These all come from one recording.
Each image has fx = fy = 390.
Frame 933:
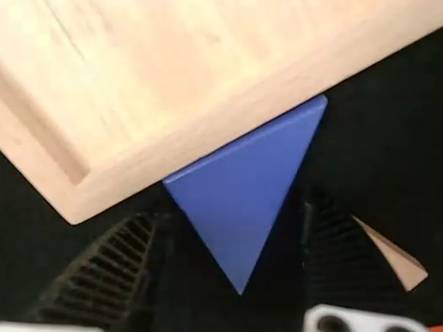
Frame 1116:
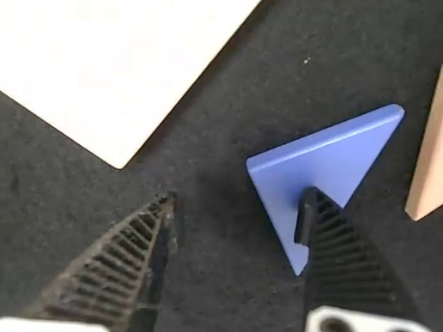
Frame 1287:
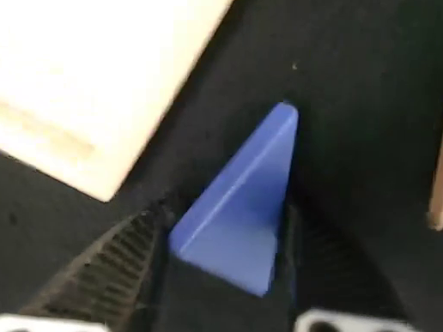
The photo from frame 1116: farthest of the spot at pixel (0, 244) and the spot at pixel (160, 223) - The spot at pixel (0, 244)
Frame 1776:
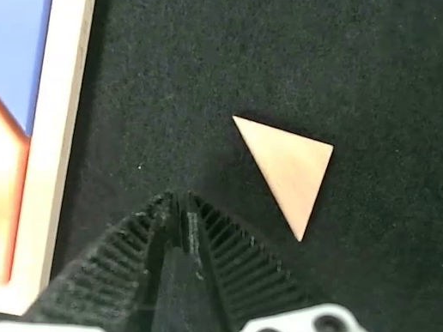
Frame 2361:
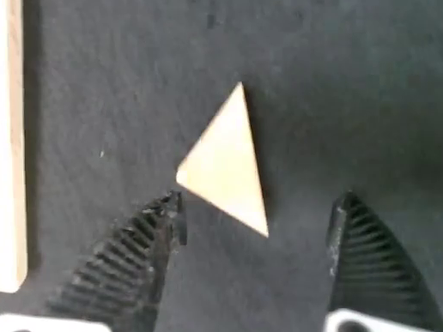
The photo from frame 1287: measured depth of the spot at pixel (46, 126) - 10 centimetres
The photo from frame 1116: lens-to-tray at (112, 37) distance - 10 centimetres
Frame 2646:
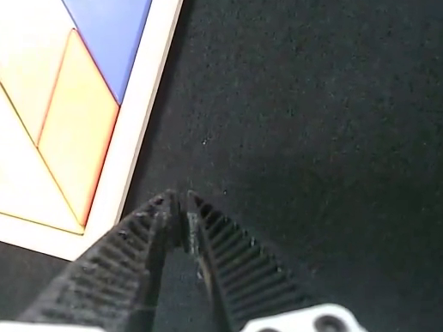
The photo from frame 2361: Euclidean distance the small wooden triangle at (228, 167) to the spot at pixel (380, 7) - 6 centimetres
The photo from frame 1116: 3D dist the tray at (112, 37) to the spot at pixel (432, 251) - 12 centimetres
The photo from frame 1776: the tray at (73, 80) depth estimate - 13 centimetres
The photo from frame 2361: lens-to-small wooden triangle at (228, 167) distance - 12 centimetres
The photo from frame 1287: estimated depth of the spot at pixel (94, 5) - 9 centimetres
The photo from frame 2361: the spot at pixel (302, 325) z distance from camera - 15 centimetres
